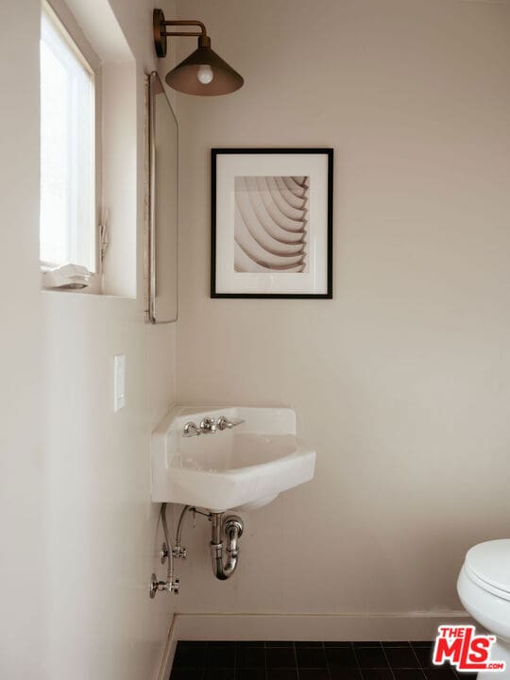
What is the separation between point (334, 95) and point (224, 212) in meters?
0.62

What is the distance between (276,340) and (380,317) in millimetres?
417

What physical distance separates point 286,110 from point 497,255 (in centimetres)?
100

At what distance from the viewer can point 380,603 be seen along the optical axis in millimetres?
2082

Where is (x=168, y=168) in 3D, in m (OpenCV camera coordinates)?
(-0.29, -0.57, 1.74)

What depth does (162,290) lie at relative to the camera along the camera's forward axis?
1.66 metres

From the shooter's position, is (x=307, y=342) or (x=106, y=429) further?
(x=307, y=342)

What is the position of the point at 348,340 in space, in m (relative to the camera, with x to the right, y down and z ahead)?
(0.37, 0.00, 2.06)

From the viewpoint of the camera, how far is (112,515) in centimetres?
116

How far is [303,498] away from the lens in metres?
2.08

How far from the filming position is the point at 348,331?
81.1 inches

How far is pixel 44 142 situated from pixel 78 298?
33 centimetres

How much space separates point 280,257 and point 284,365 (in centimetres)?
43

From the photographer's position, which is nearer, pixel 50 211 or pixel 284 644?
pixel 50 211

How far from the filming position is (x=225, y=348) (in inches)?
81.7

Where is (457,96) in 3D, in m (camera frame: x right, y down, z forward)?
(0.79, -0.94, 2.04)

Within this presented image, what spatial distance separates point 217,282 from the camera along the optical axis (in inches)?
80.4

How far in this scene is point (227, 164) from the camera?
6.66 ft

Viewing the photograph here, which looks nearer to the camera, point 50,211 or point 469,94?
point 50,211

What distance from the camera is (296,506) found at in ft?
6.82

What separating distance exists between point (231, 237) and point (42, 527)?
57.0 inches
